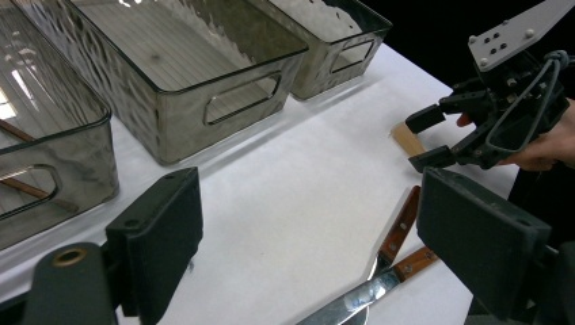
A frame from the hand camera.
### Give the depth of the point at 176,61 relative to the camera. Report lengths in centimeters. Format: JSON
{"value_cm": 31.9}

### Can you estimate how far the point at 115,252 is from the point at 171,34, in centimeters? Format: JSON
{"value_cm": 34.7}

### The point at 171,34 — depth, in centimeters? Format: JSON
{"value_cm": 34.8}

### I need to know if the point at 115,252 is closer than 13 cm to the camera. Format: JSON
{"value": true}

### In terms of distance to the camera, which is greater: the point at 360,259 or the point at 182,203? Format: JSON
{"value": "point at 360,259"}

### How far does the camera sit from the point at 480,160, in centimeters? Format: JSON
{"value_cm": 26.7}

